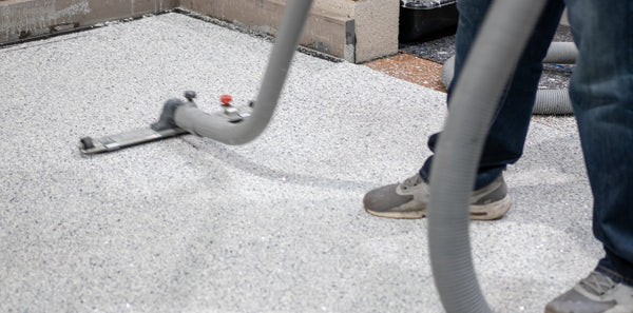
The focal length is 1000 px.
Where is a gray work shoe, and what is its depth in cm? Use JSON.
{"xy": [418, 200], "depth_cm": 197.5}
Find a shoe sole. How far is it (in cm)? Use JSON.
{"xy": [475, 211], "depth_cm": 197.0}
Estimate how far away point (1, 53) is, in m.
2.85
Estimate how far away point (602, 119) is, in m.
1.60
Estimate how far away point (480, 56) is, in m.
1.41
